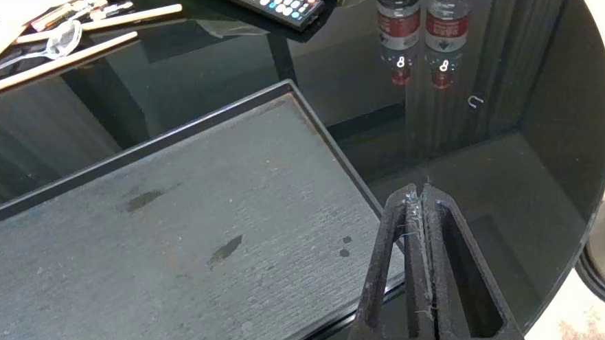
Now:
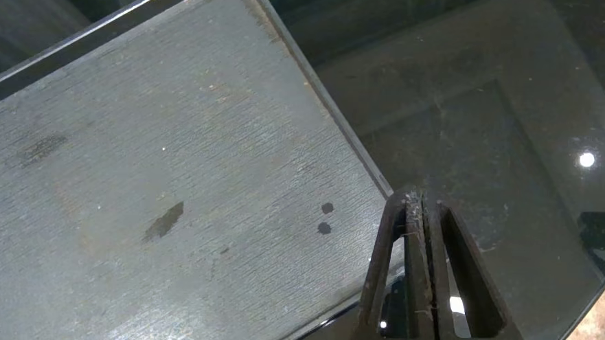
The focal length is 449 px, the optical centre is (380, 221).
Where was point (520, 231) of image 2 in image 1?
[486, 257]
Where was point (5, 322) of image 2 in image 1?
[100, 317]
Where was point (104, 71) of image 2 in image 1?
[193, 151]
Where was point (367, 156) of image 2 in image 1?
[375, 204]
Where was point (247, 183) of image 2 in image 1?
[289, 223]
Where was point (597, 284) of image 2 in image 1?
[544, 293]
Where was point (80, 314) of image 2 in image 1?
[157, 312]
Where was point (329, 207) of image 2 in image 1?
[348, 239]
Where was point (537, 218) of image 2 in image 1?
[498, 248]
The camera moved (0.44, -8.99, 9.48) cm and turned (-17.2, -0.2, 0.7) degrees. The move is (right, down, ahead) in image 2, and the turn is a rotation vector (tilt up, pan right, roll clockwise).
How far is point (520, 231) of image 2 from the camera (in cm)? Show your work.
In image 1: (486, 257)
Lens distortion: small
Without the rotation = (486, 257) rotated by (17.2, 0.2, -0.7) degrees = (490, 119)
Parallax in y = 119 - 231 = -112 px
Pixels from centre = 119 - 221 = -102 px
Depth = (focal length × move down - pixels from centre × move ahead) / parallax = (449 × (-8.99) - (-102) × 9.48) / (-112) = (-4036.51 - (-966.96)) / (-112) = -3069.55 / (-112) = 27.4 cm
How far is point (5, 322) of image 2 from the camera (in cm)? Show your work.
In image 1: (100, 317)
Lens distortion: too large to triangulate
Estimated depth ≈ 26.6 cm
